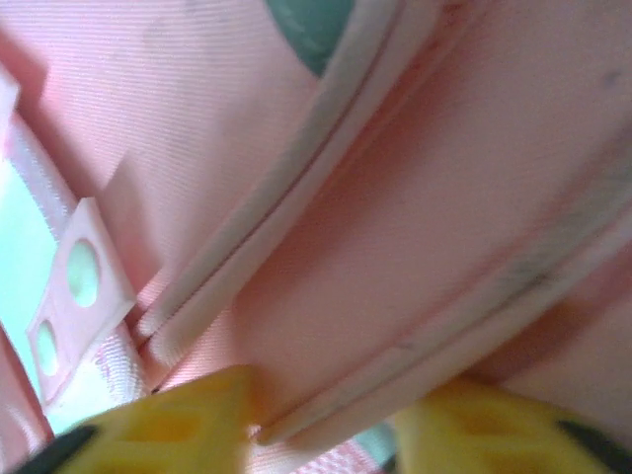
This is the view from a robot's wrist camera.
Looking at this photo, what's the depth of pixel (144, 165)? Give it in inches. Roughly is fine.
About 4in from the camera.
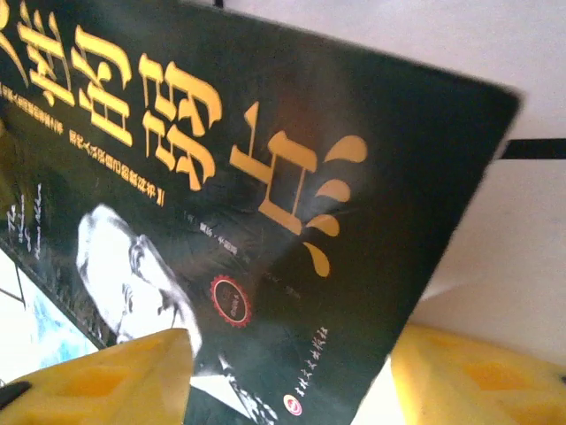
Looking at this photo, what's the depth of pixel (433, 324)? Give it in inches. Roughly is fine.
About 3in from the camera.
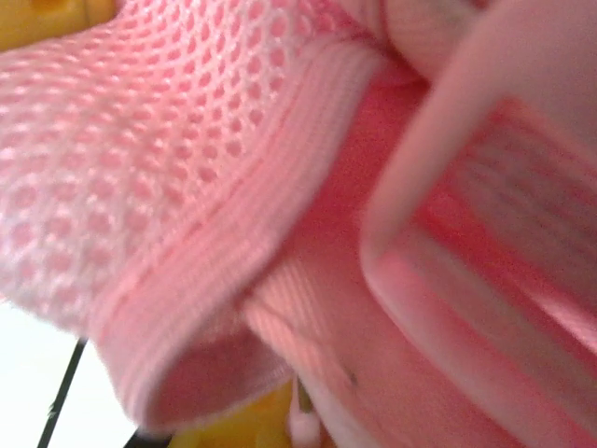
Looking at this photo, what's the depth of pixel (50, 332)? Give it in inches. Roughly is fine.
About 6in from the camera.
